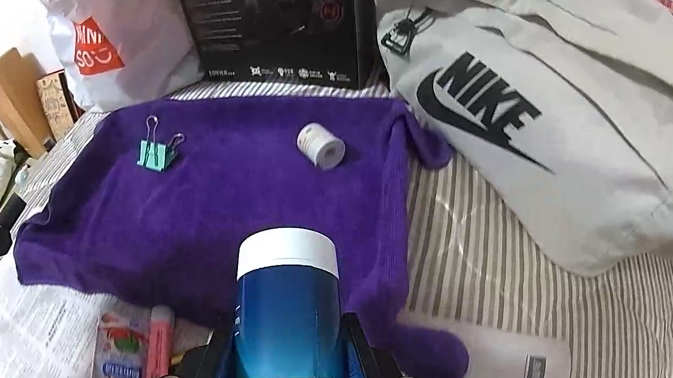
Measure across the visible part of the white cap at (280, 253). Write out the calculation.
Actual size ≈ 3.3 cm
Endpoints: (239, 254), (336, 252)
Apparent size = √((336 − 239)² + (254 − 252)²) = 97 px
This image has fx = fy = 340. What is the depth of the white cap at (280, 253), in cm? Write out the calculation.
Distance = focal length × actual size / apparent size = 340 × 3.3 / 97 = 11.6 cm
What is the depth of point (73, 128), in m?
0.44
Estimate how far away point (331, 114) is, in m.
0.29
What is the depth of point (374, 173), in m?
0.27
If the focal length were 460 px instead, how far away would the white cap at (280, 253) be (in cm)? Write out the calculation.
Distance = focal length × actual size / apparent size = 460 × 3.3 / 97 = 15.6 cm
